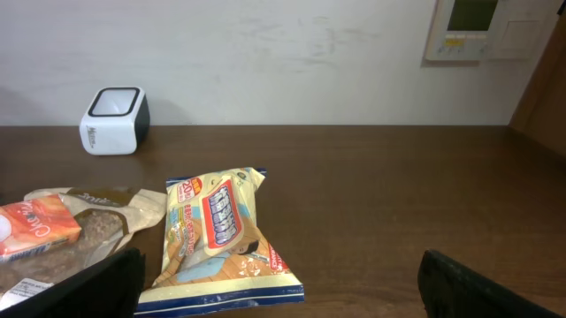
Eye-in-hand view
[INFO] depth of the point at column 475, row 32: 56 centimeters
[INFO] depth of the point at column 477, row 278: 7 centimeters
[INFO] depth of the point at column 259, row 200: 40 centimeters
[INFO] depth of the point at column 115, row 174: 45 centimeters
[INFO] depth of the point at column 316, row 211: 38 centimeters
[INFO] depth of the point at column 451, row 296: 8 centimeters
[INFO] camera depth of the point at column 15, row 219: 25 centimeters
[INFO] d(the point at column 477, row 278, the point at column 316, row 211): 31 centimeters
